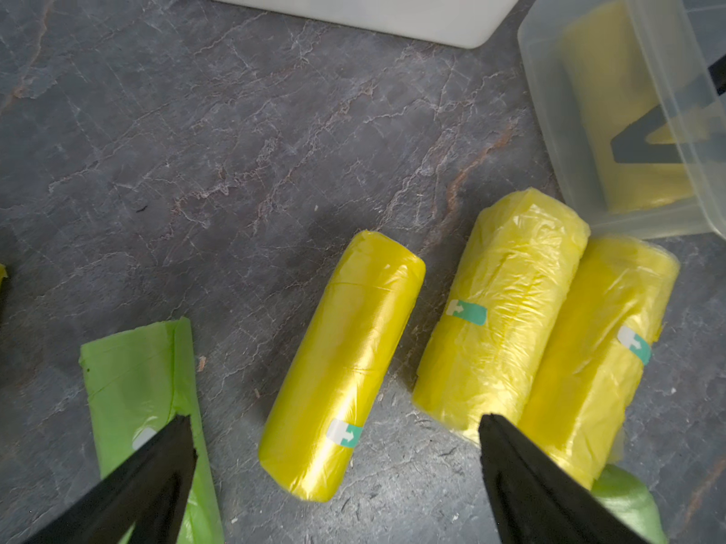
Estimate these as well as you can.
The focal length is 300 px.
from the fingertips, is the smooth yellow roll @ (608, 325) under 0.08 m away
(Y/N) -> N
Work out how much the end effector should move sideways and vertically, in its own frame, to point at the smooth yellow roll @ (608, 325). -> 0.158 m to the right and 0.020 m down
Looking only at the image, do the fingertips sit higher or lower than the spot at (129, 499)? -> higher
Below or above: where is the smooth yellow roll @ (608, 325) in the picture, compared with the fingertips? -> above
